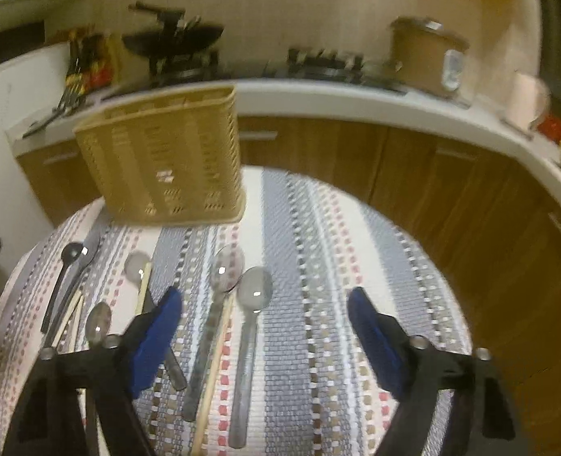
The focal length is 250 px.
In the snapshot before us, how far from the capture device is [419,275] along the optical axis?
0.24 meters

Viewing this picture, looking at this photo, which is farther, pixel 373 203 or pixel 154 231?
pixel 373 203

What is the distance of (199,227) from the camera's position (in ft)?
0.94

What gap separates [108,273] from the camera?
9.19 inches

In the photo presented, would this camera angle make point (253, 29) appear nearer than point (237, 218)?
No

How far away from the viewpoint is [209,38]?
1.715 ft

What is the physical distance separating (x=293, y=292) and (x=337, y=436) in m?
0.14

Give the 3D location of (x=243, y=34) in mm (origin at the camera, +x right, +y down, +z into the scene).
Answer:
(-130, -746, 741)

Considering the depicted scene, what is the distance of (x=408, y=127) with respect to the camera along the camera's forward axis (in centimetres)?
43.5

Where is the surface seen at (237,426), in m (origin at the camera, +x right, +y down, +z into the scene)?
(-0.029, 0.147, 0.139)

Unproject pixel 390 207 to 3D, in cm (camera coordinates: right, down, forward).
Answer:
(28.4, -5.4, 59.9)

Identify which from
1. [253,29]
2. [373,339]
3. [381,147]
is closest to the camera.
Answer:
[373,339]

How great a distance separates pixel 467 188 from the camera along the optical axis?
553 millimetres

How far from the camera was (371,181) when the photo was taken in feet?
1.80

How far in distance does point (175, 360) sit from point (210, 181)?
17.9 cm

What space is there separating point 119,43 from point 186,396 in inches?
47.83

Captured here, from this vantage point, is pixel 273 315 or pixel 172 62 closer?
pixel 273 315

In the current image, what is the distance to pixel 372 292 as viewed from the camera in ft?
0.74

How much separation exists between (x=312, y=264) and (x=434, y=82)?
0.72 m

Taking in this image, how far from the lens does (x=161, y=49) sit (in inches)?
18.77

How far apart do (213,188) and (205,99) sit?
10.4cm

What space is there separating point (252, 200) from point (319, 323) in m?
0.18

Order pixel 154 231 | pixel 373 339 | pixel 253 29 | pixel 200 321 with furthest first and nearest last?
pixel 253 29
pixel 154 231
pixel 200 321
pixel 373 339
